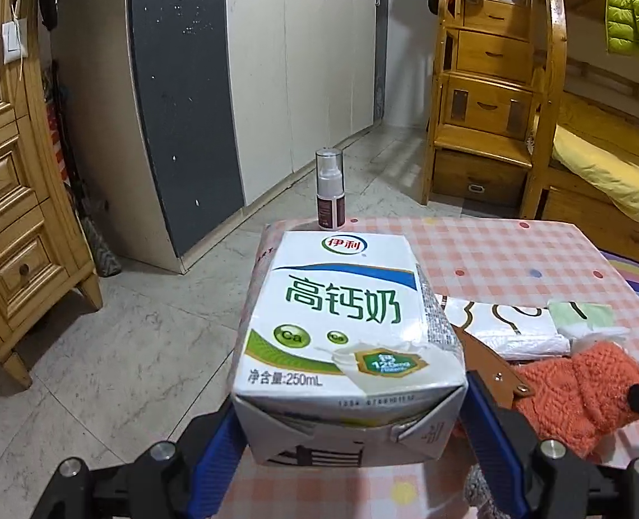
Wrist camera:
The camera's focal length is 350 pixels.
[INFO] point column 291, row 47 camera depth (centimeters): 130
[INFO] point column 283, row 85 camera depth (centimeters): 134
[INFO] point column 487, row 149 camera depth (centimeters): 125
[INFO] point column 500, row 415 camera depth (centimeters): 8
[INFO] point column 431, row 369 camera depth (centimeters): 9
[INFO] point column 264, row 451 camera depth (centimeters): 9
